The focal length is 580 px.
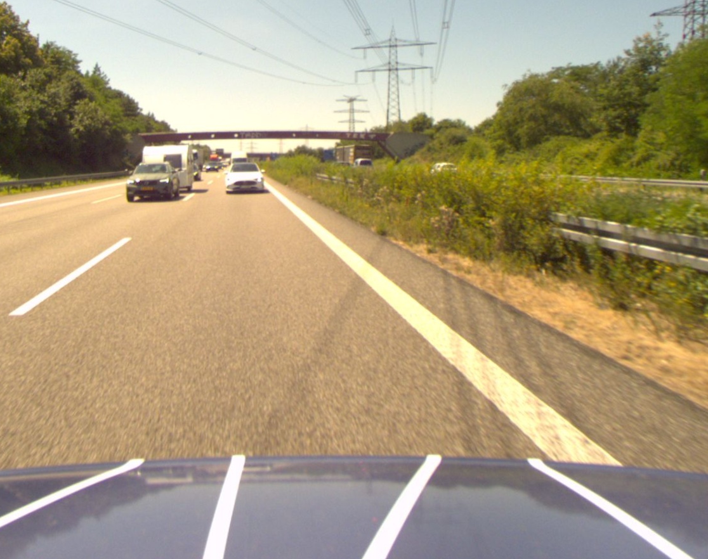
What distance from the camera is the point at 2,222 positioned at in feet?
50.5

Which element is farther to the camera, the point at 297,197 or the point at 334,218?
the point at 297,197

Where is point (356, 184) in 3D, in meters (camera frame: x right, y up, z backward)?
(-0.05, 3.16, -19.36)

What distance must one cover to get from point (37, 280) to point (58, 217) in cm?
1035

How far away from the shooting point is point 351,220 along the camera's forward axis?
1481 cm

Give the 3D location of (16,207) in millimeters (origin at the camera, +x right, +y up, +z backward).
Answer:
(-13292, 2613, -20491)

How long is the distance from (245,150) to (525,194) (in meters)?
62.7

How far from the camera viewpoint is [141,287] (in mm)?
7459

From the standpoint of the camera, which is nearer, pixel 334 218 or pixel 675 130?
pixel 334 218

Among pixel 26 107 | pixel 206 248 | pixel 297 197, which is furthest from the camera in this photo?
pixel 26 107

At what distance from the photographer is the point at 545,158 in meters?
61.0

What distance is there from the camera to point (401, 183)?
14332mm

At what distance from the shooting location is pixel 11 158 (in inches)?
1681

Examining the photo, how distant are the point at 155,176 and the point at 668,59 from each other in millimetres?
39174

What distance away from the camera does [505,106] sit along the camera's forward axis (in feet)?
215

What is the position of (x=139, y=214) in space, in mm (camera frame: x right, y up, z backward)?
(-6861, 1979, -17370)

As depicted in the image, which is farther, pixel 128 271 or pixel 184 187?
pixel 184 187

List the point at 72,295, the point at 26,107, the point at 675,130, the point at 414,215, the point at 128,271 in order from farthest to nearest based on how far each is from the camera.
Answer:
1. the point at 26,107
2. the point at 675,130
3. the point at 414,215
4. the point at 128,271
5. the point at 72,295

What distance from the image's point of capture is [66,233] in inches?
509

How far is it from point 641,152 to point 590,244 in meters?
38.0

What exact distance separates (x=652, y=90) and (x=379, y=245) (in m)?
42.5

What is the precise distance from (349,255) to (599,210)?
4083 mm

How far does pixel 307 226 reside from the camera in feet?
46.4
